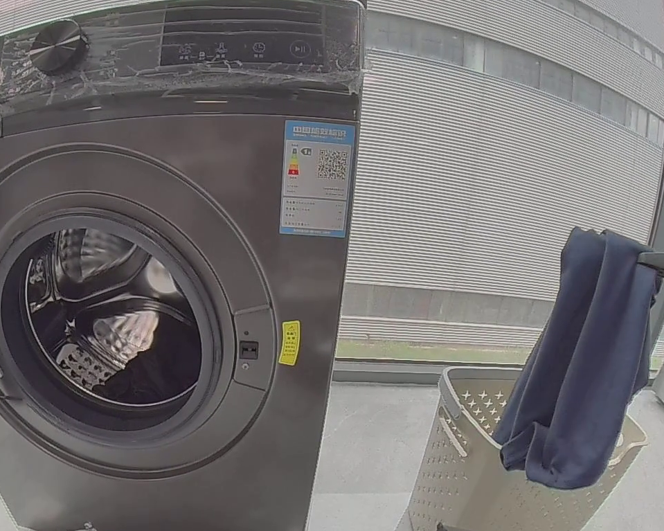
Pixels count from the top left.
Measured point to point, point (380, 282) and the blue garment at (586, 361) are 35.0 inches apart.
Given the basket at (476, 472) and point (269, 140), the farther one from the lens is the basket at (476, 472).
Of point (380, 282) and point (338, 134), the one with the larger depth is point (380, 282).
